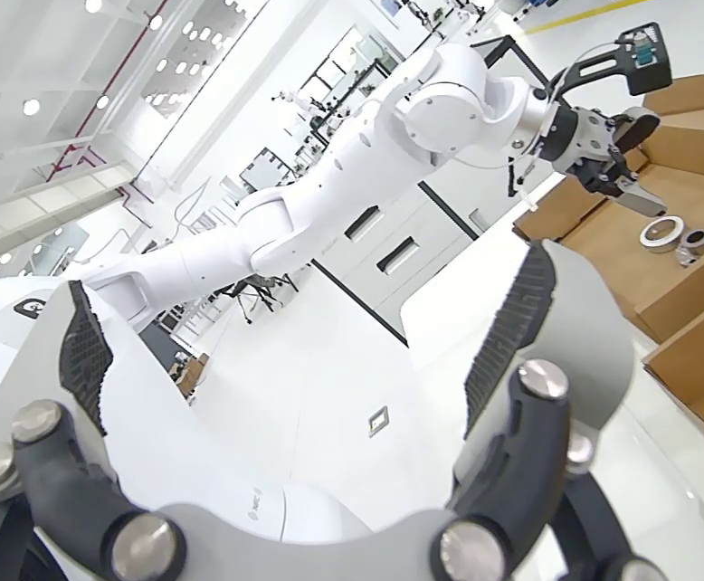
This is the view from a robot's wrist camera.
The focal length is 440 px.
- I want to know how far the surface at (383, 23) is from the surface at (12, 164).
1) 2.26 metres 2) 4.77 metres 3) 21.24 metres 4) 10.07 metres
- 2) 4.77 metres
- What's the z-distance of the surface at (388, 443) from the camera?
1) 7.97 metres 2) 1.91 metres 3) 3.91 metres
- 2) 1.91 metres
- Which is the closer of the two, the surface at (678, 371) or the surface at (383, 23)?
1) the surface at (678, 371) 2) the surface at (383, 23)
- 1) the surface at (678, 371)
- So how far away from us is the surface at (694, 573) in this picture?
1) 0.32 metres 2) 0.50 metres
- 1) 0.32 metres
